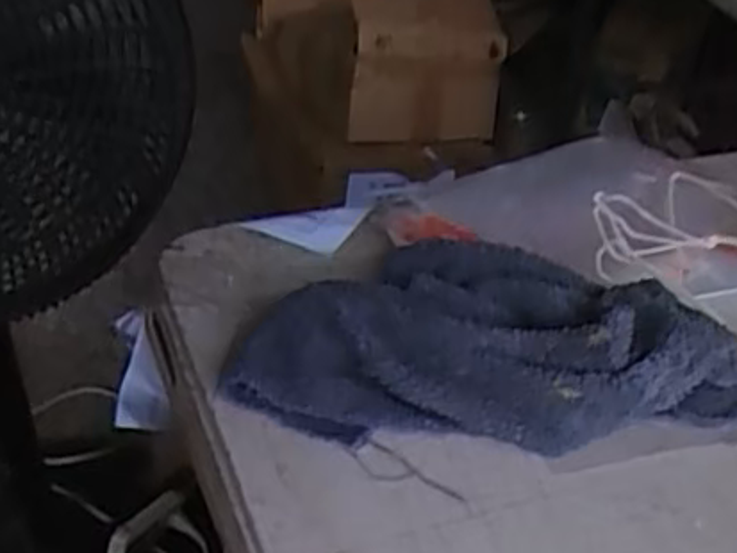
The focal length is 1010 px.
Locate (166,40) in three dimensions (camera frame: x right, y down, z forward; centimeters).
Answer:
(-15.0, -17.6, 75.3)

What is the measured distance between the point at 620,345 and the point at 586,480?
0.191 feet

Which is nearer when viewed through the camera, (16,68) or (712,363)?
(712,363)

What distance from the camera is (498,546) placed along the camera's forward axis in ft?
1.272

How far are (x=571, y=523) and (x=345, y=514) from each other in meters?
0.090

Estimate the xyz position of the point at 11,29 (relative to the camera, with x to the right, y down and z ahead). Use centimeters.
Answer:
(-26.8, -18.5, 76.3)

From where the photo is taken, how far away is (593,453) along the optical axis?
42.3 cm

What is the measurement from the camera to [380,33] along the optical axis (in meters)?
1.574

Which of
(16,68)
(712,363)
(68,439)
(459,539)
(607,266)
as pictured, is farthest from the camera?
(68,439)

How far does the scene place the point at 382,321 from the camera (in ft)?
1.425

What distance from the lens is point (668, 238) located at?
0.525 m

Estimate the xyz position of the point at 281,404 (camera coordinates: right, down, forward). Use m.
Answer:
(-0.037, 0.054, 0.428)

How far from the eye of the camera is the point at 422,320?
1.423 feet

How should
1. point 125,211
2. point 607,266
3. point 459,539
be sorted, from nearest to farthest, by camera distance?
1. point 459,539
2. point 607,266
3. point 125,211

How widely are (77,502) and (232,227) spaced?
0.823m

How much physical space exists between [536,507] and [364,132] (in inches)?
51.67

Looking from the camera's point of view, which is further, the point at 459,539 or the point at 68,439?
the point at 68,439

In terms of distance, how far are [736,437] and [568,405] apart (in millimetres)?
86

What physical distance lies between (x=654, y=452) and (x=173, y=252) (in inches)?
10.07

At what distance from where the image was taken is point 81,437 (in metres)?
1.405

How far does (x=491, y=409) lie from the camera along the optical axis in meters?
0.419

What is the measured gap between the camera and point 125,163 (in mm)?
836

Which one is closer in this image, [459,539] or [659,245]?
[459,539]
